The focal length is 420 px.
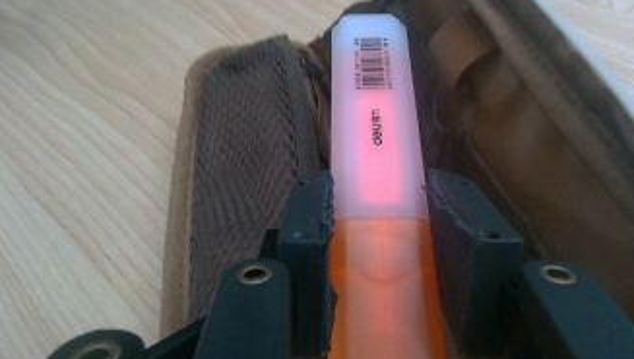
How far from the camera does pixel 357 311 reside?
0.287 feet

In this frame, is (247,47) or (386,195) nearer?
(386,195)

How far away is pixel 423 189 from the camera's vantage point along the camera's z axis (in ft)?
0.347

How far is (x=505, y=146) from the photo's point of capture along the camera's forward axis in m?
0.126

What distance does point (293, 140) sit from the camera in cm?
15.4

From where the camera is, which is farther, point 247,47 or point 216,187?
point 247,47

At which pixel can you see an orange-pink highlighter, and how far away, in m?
(377,165), 0.112 m

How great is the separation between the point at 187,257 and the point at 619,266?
12.2cm

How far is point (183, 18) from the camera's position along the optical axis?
1.088 feet

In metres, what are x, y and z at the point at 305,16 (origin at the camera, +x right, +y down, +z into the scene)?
(-0.009, -0.127, 0.329)

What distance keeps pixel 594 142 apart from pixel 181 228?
13.0 cm

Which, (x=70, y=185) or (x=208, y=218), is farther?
(x=70, y=185)

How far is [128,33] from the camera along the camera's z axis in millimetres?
318

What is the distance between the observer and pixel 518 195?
4.73 inches

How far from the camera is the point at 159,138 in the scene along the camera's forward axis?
24.5 cm

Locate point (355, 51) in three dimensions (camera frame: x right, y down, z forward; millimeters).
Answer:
(15, -48, 157)

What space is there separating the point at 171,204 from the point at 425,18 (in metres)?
0.129

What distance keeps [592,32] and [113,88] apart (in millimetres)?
343

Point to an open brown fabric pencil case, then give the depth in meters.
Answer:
(538, 125), 0.114 meters
